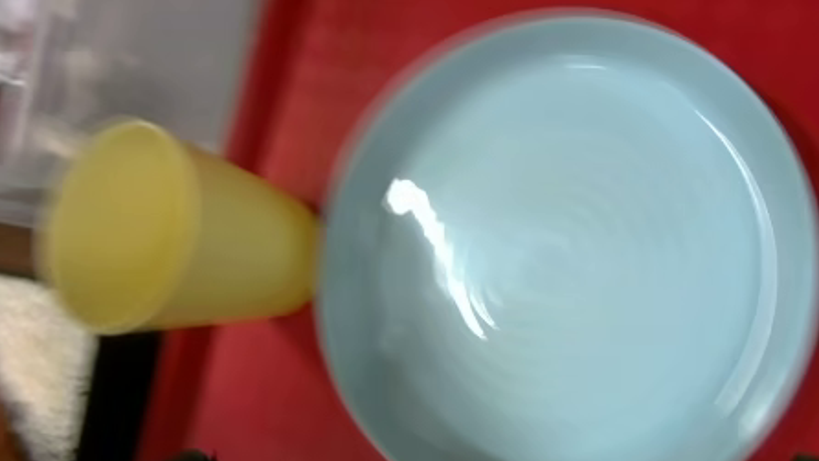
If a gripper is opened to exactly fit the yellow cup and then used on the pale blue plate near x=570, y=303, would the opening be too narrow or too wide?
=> too narrow
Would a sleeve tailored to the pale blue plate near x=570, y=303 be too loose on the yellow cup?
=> yes
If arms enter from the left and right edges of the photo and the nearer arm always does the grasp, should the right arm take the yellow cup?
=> no
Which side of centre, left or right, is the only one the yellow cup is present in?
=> left
